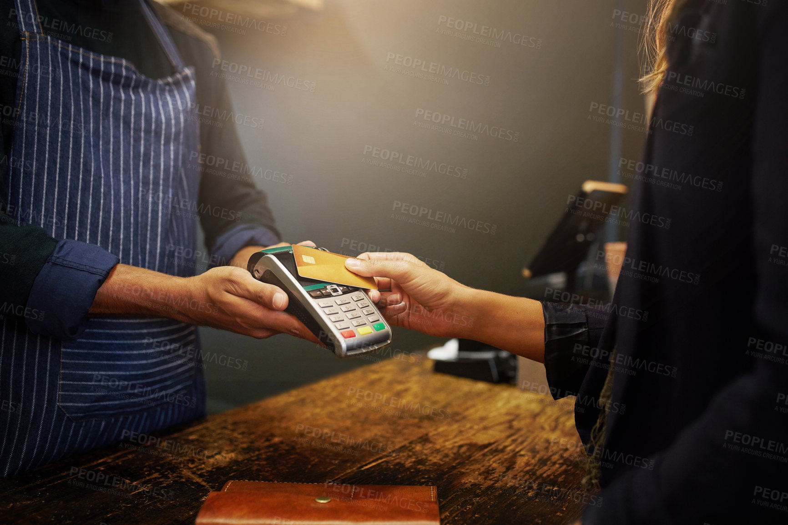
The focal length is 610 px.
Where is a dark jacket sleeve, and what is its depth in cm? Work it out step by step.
Pixel: (570, 344)
Opposite edges: (558, 398), (578, 305)
Size in pixels = √((578 - 558)² + (398 - 305)²) = 95 px
Physical size ≈ 8.8 cm
Distance = focal length · physical size / size in pixels = 610 · 8.8 / 95 = 56.5 cm
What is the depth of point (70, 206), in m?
0.588
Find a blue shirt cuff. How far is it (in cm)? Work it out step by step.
Pixel: (67, 289)
Opposite edges: (40, 334), (93, 244)
Size in pixels = √((93 - 40)² + (334 - 244)²) = 104 px
Physical size ≈ 8.7 cm
Distance = focal length · physical size / size in pixels = 610 · 8.7 / 104 = 51.0 cm
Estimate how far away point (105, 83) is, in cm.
61.8
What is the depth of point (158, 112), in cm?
66.0
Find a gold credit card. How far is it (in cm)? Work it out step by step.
Pixel: (328, 267)
Opposite edges: (293, 254), (376, 287)
Size in pixels = √((376 - 293)² + (287 - 254)²) = 89 px
Physical size ≈ 8.4 cm
Distance = focal length · physical size / size in pixels = 610 · 8.4 / 89 = 57.6 cm
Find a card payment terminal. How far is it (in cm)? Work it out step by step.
Pixel: (325, 304)
Opposite edges: (252, 254), (383, 347)
Size in pixels = √((383 - 252)² + (347 - 254)²) = 161 px
Physical size ≈ 13.9 cm
Distance = focal length · physical size / size in pixels = 610 · 13.9 / 161 = 52.7 cm
